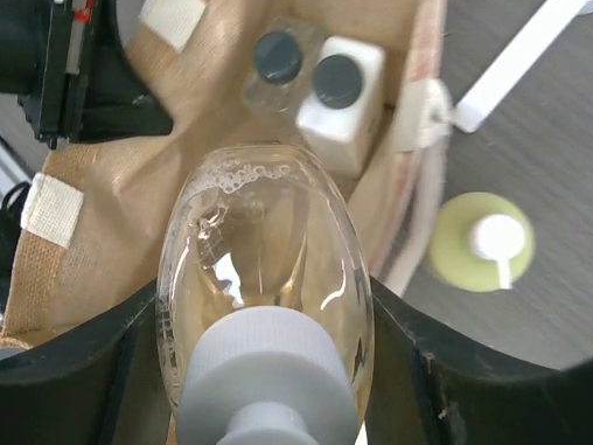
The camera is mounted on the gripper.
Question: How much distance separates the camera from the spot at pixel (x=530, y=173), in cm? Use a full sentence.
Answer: The camera is separated from the spot at pixel (x=530, y=173) by 45.5 cm.

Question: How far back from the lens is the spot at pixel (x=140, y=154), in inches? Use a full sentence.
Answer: Measured from the camera, the spot at pixel (x=140, y=154) is 13.1 in away.

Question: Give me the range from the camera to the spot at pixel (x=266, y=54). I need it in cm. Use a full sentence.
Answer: The spot at pixel (x=266, y=54) is at a depth of 32.4 cm.

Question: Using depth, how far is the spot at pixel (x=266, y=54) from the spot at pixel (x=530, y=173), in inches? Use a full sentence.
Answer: The straight-line distance between the spot at pixel (x=266, y=54) and the spot at pixel (x=530, y=173) is 11.4 in.

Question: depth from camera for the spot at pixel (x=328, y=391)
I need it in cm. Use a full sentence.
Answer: The spot at pixel (x=328, y=391) has a depth from the camera of 7.6 cm.

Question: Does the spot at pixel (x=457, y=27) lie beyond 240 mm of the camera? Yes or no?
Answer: Yes.

